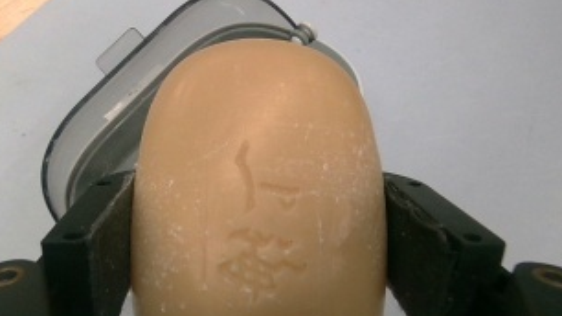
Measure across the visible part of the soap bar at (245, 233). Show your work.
Real span ≈ 5.3 cm
Opposite edges: (133, 233), (384, 233)
Span in pixels = 384 − 133 = 251 px
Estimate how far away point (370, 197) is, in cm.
8.1
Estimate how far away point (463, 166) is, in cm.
20.0
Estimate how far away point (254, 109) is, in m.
0.08
